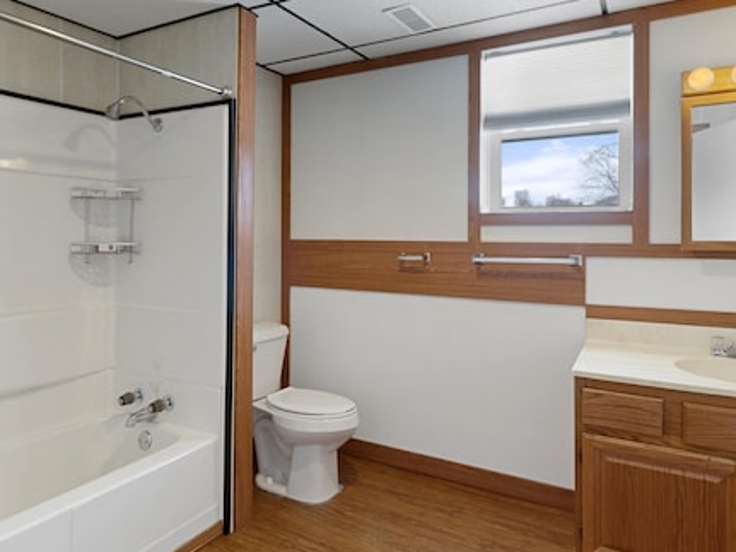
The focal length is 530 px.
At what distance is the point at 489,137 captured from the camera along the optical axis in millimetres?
2715

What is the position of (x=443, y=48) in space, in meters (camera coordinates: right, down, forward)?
(0.40, -1.21, 2.75)

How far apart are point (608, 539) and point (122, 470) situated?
70.9 inches

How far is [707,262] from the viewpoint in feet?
7.22

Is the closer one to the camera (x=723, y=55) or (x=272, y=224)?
(x=723, y=55)

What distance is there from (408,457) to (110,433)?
61.1 inches

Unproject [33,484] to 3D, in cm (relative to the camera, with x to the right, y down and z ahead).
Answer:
(-144, 89, 230)

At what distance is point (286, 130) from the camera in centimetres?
330

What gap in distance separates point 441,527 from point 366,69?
2.42m

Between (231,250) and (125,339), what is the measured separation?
80 centimetres

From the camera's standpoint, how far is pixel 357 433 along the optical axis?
3.16 meters

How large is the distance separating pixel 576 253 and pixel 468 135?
81 cm

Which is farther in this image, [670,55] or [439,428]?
[439,428]

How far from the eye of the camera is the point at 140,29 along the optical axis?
255 cm

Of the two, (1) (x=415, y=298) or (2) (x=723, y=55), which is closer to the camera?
(2) (x=723, y=55)

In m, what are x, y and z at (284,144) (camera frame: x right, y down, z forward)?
(-0.53, -0.84, 3.31)

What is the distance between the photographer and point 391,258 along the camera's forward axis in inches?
117

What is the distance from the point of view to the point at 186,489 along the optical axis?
221 centimetres

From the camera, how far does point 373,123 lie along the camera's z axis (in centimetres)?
301

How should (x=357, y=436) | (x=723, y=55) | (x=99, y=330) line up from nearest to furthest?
(x=723, y=55)
(x=99, y=330)
(x=357, y=436)

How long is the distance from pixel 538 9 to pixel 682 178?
0.96 meters

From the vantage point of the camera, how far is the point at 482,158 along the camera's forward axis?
2.70m

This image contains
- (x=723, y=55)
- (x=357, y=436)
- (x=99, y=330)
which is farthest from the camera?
(x=357, y=436)
